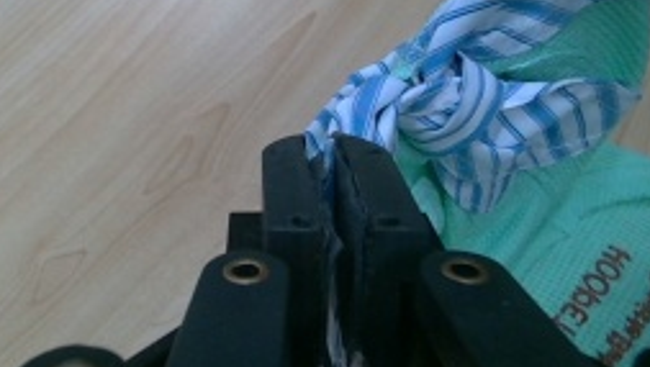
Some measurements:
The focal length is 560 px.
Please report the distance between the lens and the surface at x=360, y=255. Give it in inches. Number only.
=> 3.1
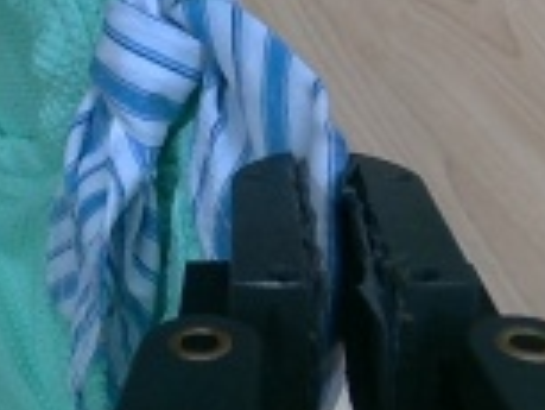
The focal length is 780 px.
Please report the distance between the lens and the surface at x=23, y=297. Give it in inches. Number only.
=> 7.7
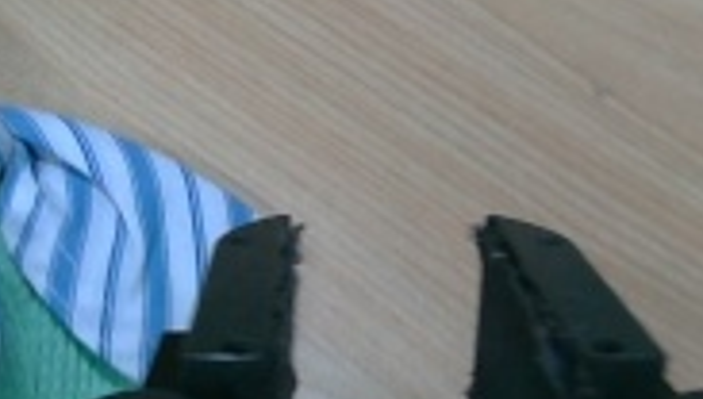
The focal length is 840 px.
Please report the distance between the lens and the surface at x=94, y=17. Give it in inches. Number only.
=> 7.3
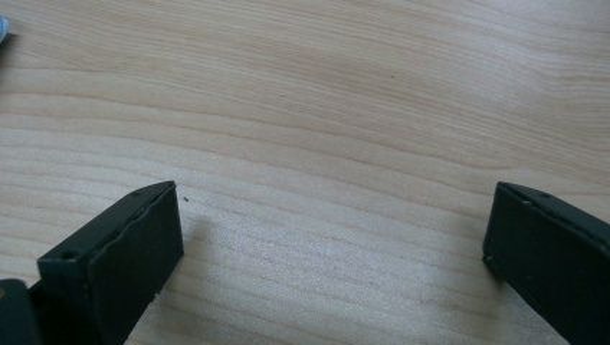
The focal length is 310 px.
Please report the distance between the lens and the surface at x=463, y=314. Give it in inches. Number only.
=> 3.4
